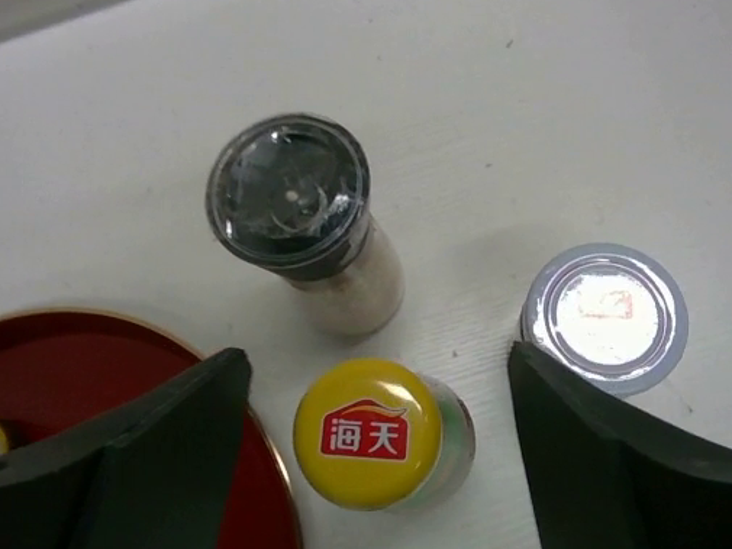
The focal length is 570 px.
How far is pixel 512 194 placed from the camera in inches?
13.29

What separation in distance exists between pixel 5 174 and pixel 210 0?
0.618ft

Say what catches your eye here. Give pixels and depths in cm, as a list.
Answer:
- yellow-capped bottle [377,435]: 12.2 cm
- black-lidded grinder [289,200]: 20.9 cm
- silver-lidded jar [603,310]: 21.5 cm

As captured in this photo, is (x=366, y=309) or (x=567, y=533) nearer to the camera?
(x=567, y=533)

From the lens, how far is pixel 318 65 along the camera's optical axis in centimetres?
38.9

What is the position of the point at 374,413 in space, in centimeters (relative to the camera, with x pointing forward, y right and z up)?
(12.3, 0.2, -3.0)

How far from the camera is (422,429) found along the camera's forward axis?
0.122m

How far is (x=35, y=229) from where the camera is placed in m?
0.382

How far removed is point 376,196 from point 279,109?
94 mm

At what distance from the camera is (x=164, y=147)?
387 millimetres

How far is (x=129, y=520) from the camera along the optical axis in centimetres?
8.5

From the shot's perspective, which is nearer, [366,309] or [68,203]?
[366,309]

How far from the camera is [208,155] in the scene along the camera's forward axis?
0.379 m

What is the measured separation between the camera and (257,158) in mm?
215

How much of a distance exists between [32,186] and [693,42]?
443 mm

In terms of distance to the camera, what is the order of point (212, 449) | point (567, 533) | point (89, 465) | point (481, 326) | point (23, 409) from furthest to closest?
point (23, 409) → point (481, 326) → point (212, 449) → point (567, 533) → point (89, 465)

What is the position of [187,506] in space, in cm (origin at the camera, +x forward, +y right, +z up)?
(10.7, -3.3, -4.3)

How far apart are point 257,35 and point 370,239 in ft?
0.749
